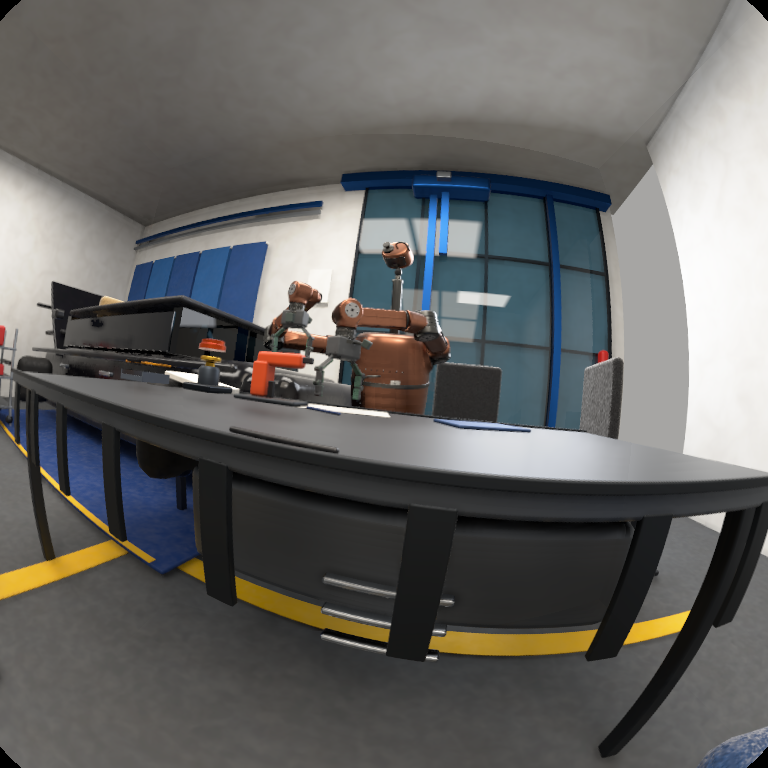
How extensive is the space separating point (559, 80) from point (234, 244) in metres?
5.26

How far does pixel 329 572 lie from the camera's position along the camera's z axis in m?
0.47

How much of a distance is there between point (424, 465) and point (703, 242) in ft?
11.29

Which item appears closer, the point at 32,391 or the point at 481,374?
the point at 32,391

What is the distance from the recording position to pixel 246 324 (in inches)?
102.73

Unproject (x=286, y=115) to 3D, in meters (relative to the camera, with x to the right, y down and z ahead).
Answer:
(-1.207, -3.325, 2.826)

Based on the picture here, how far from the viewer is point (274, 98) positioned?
2.51 metres

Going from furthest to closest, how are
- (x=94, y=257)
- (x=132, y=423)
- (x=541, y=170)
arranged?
(x=94, y=257) → (x=541, y=170) → (x=132, y=423)

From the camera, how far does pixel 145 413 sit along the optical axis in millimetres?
369

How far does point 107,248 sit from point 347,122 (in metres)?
5.65

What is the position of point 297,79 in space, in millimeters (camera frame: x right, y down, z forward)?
(-942, -3317, 2246)

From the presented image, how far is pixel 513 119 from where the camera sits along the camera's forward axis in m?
2.56

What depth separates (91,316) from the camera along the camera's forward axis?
2.38 m

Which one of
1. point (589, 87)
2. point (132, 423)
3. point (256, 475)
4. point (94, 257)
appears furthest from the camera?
point (94, 257)

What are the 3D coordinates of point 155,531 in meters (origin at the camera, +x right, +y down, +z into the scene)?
(-1.111, 0.717, 1.153)

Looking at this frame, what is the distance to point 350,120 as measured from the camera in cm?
296.0

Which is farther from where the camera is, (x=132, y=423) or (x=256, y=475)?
(x=132, y=423)

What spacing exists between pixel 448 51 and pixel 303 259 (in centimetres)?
344.0

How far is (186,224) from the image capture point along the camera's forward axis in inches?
198.29

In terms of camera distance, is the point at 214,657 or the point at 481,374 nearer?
the point at 214,657

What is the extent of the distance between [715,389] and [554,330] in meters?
2.14

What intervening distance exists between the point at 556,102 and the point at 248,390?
4030 mm

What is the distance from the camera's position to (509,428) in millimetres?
949
